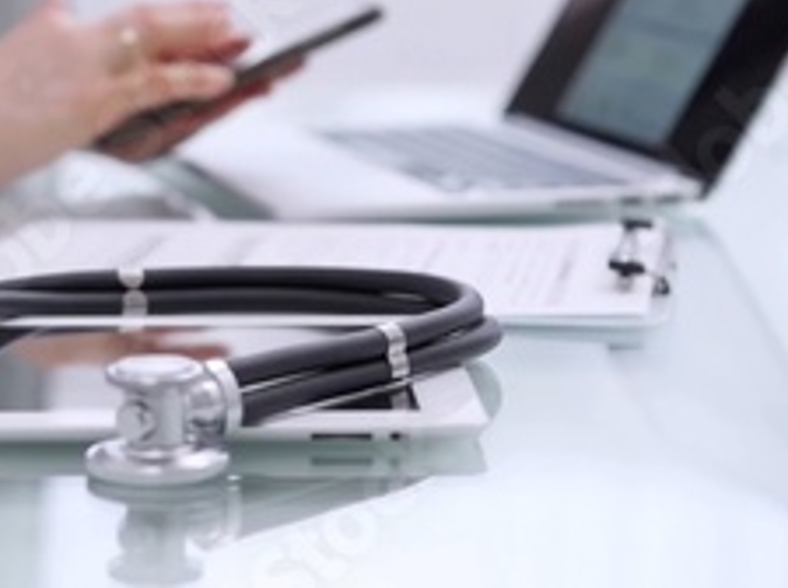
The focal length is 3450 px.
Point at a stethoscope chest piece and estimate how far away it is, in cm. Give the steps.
Pixel: (162, 425)
Edge pixels: (134, 484), (190, 358)
Span in the image = √((190 - 134)² + (484 - 358)²) = 138 px
Real span ≈ 4.1 cm
Depth = focal length × real span / span in the image = 3450 × 4.1 / 138 = 102.5 cm
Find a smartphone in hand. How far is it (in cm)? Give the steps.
Pixel: (257, 64)
Edge pixels: (99, 148), (376, 5)
Span in the image = √((376 - 99)² + (148 - 5)²) = 312 px
Real span ≈ 13.8 cm
Depth = focal length × real span / span in the image = 3450 × 13.8 / 312 = 152.6 cm
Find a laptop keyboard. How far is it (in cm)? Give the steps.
Pixel: (467, 159)
Edge pixels: (327, 134), (618, 183)
Span in the image = √((618 - 327)² + (183 - 134)²) = 295 px
Real span ≈ 13.6 cm
Depth = focal length × real span / span in the image = 3450 × 13.6 / 295 = 159.1 cm
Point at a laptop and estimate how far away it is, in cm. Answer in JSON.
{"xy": [618, 47], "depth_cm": 165.9}
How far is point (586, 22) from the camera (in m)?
1.70
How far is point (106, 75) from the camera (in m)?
1.48
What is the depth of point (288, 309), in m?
1.17
